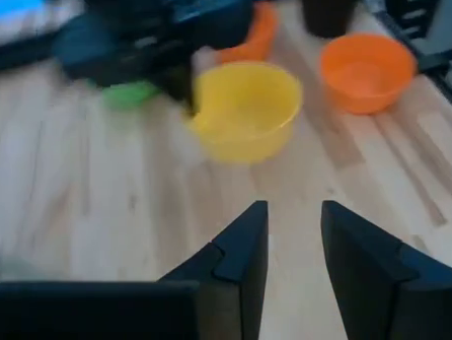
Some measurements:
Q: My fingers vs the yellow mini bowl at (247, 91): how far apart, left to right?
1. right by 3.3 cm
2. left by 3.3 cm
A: 2. left by 3.3 cm
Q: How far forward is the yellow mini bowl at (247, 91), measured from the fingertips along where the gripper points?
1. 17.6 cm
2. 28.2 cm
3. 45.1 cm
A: 2. 28.2 cm
